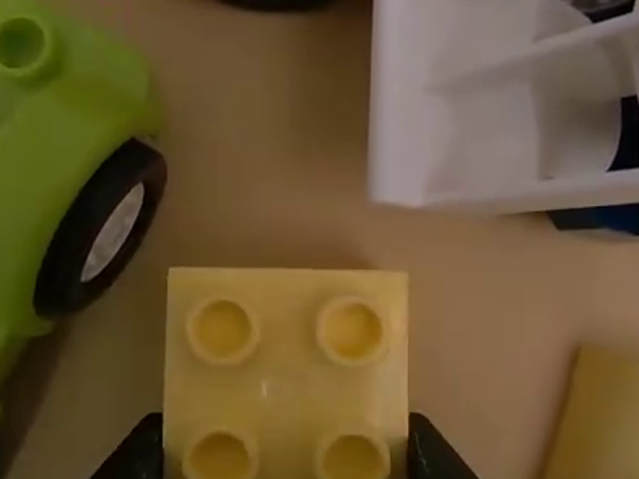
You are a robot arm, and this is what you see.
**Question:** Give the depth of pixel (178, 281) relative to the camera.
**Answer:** 3.4in

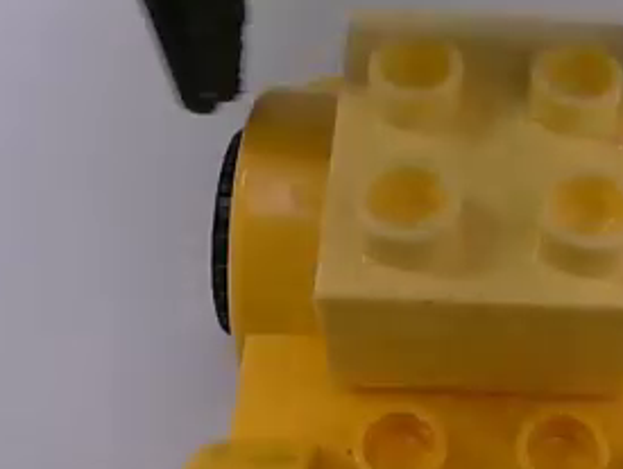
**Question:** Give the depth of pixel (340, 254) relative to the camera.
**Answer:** 3.2in

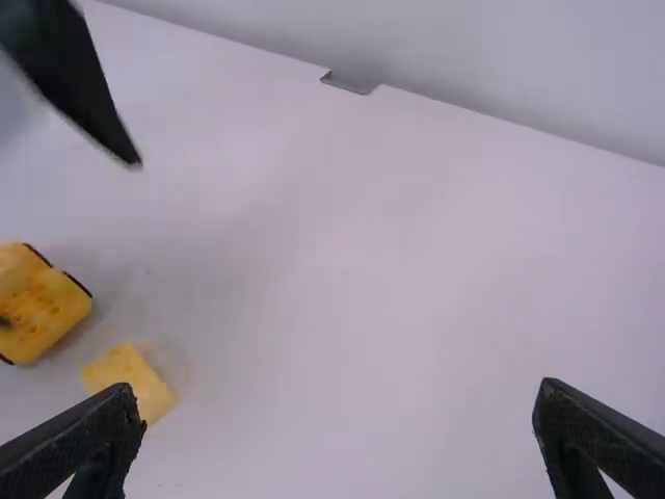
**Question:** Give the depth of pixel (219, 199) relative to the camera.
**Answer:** 13.7in

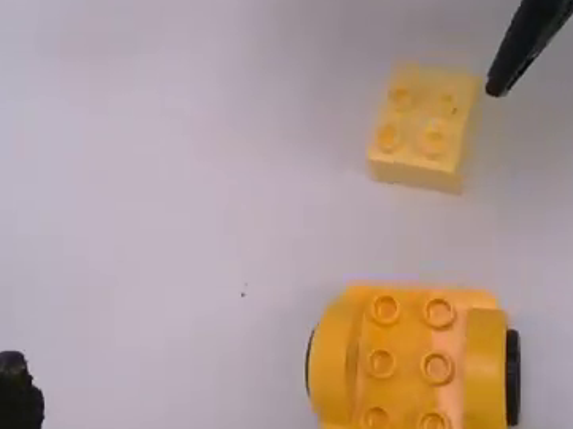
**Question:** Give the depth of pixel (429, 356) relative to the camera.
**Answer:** 7.0in

